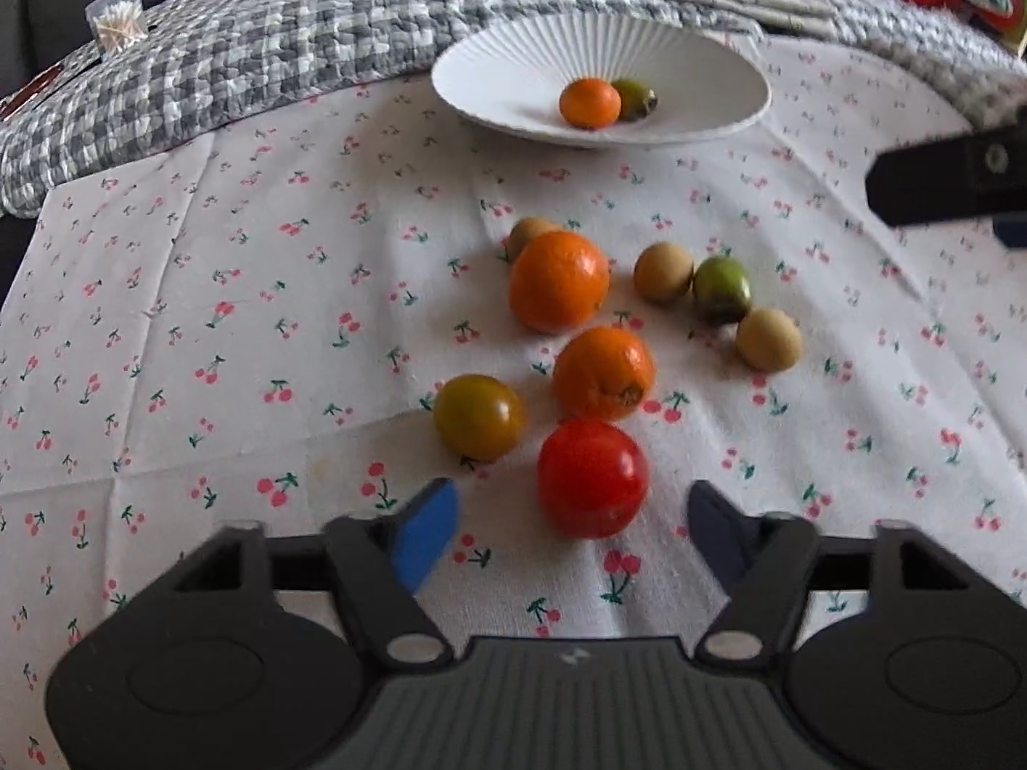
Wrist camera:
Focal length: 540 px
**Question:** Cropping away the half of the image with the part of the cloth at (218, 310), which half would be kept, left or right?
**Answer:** right

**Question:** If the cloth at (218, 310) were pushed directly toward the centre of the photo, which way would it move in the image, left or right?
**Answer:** right

